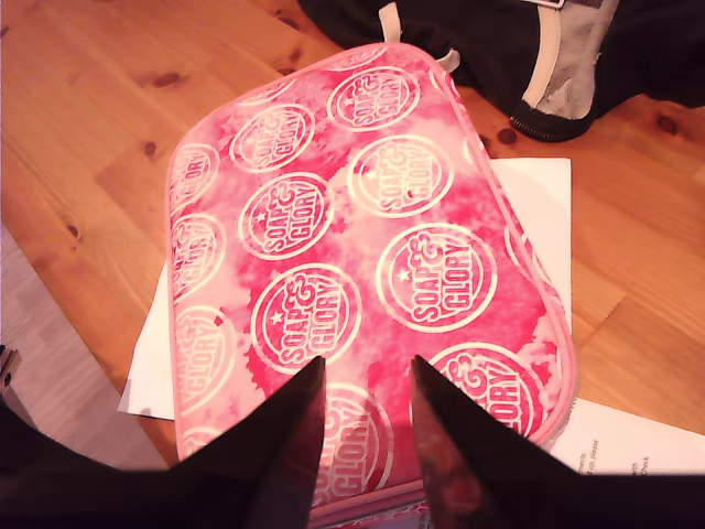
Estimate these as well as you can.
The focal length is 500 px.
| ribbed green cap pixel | Not in view |
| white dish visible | No |
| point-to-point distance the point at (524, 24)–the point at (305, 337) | 32 centimetres |
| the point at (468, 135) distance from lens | 26 centimetres |
